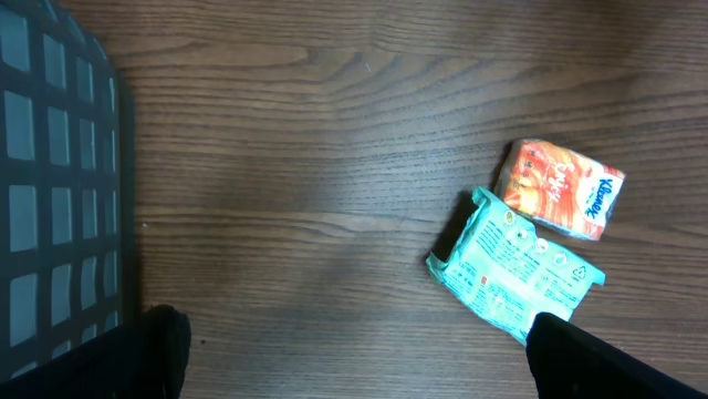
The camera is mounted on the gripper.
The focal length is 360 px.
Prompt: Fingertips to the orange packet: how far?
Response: Estimated at 21.5 centimeters.

